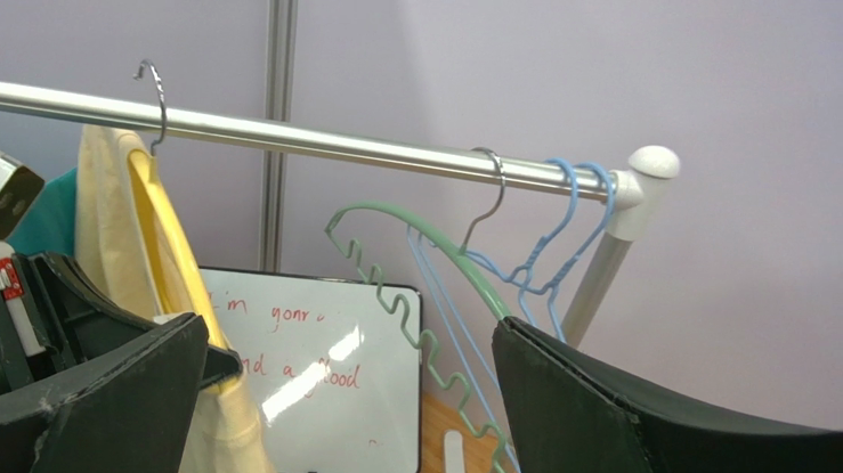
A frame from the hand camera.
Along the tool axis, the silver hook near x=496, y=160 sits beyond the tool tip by 18.2 cm.
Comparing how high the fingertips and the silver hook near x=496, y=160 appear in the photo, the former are lower.
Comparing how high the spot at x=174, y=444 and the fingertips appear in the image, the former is lower.
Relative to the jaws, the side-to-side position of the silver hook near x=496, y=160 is 9.7 cm to the right.
